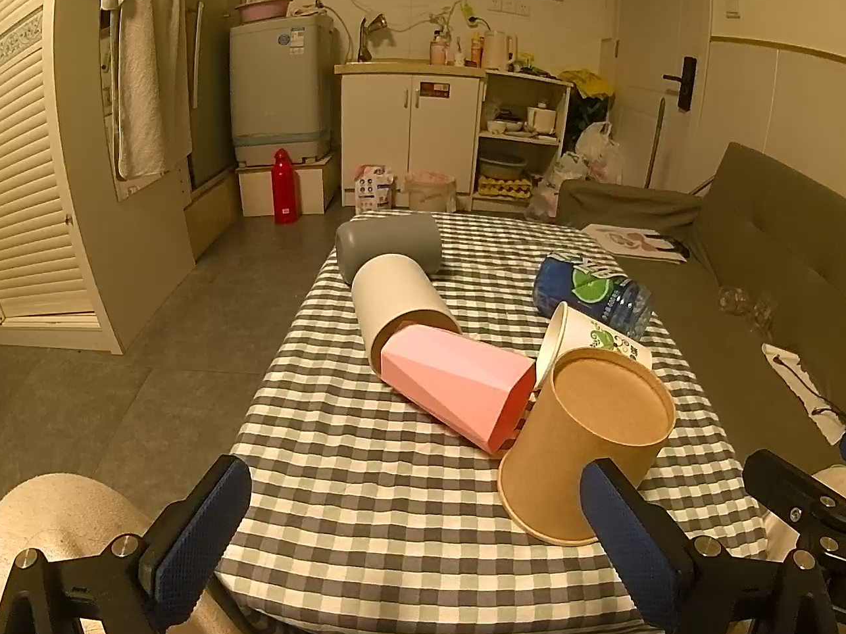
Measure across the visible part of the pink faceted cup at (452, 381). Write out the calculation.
Physical size: about 5.7 cm
Edges: (434, 417), (474, 340)
Size in the image = sqrt((474 - 434)^2 + (417 - 340)^2) = 87 px
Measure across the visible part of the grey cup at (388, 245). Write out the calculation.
Physical size: about 11.2 cm
Edges: (335, 252), (441, 239)
Size in the image = sqrt((441 - 335)^2 + (252 - 239)^2) = 107 px
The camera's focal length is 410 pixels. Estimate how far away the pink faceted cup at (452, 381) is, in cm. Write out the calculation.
Depth = focal length * physical size / size in the image = 410 * 5.7 / 87 = 26.9 cm
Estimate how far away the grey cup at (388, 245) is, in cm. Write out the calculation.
Depth = focal length * physical size / size in the image = 410 * 11.2 / 107 = 42.9 cm
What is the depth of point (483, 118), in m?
1.998
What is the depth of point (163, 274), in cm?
132.3
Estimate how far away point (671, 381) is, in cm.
32.6
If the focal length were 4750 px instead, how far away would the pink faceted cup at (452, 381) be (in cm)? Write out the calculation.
Depth = focal length * physical size / size in the image = 4750 * 5.7 / 87 = 311.2 cm
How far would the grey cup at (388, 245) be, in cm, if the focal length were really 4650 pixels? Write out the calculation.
Depth = focal length * physical size / size in the image = 4650 * 11.2 / 107 = 486.7 cm
